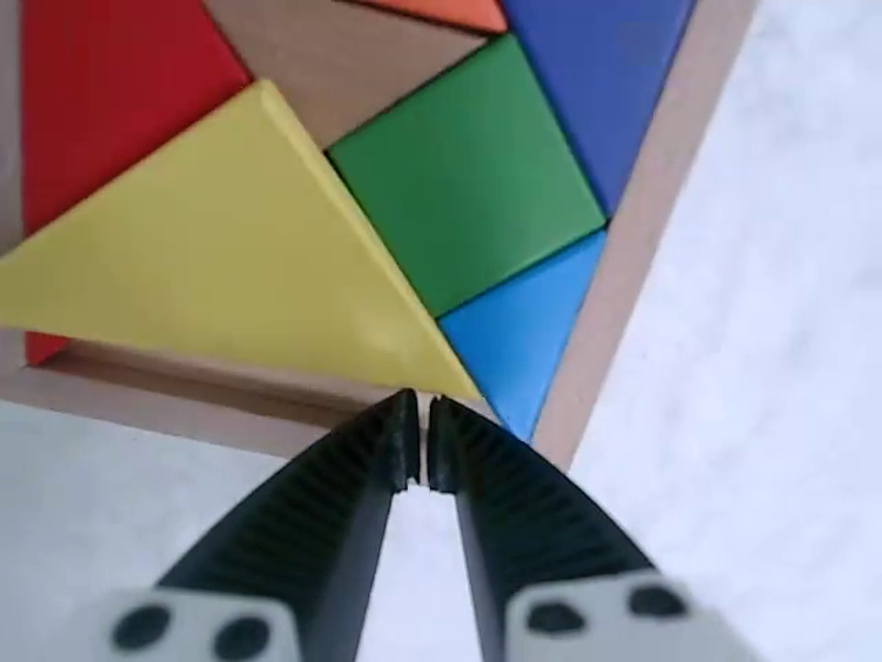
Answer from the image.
Tap the green square on its side nearest the yellow triangle. Does it scoot left or right as the camera sees it?
right
Which arrow key, right or left, moves a cursor on this image from the green square toward the yellow triangle?
left
